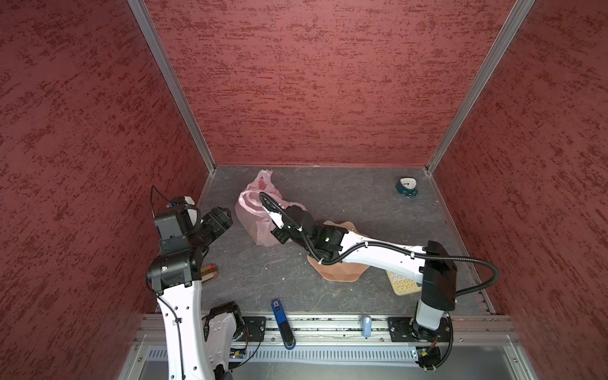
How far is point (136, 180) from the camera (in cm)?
73.7
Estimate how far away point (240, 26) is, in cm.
76.5
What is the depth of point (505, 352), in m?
0.727
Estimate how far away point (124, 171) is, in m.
0.688
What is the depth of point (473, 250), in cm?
95.6
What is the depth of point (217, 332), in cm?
57.2
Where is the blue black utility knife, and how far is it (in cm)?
(288, 338), 70.0 cm
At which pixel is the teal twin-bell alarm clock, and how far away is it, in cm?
(407, 186), 110.8 cm
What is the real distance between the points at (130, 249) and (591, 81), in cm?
133.4
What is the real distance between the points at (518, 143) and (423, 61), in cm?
43.1
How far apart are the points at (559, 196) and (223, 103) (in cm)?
118.3
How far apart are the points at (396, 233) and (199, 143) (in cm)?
101.5
